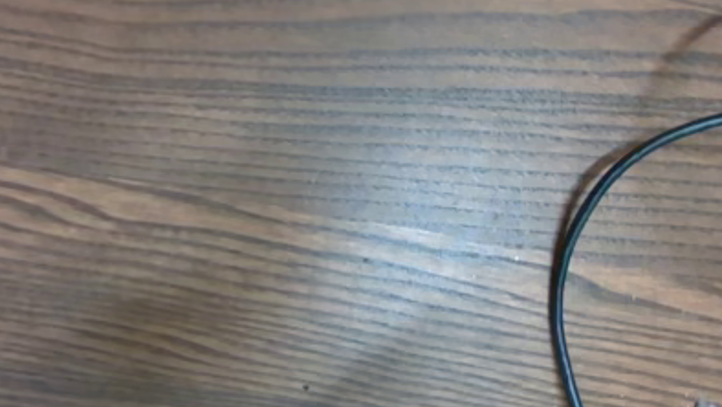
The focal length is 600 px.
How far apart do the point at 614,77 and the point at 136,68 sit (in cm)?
19.8

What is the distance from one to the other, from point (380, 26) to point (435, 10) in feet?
0.08

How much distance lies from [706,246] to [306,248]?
174 mm

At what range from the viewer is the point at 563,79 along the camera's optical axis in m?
0.25

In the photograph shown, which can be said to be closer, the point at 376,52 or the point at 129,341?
the point at 129,341

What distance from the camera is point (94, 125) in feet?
0.78

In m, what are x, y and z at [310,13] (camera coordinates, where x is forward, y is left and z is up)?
(0.248, 0.020, 0.076)

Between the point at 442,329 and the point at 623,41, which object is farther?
the point at 623,41

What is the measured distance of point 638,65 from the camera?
25.7 cm

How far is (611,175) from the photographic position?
24.8 centimetres

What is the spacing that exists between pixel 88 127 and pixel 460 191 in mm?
146

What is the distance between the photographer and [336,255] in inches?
9.35

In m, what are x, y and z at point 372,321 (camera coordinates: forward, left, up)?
(0.236, -0.005, -0.047)

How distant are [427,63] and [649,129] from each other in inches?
4.01

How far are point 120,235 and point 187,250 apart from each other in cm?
2.6

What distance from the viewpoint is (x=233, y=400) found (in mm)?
228

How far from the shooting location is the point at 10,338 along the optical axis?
0.739 feet

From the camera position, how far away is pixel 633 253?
0.25 meters

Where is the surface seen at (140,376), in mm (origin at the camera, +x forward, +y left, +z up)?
(227, 83, -66)

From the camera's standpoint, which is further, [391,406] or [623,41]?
[623,41]

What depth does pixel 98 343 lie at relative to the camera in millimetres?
227
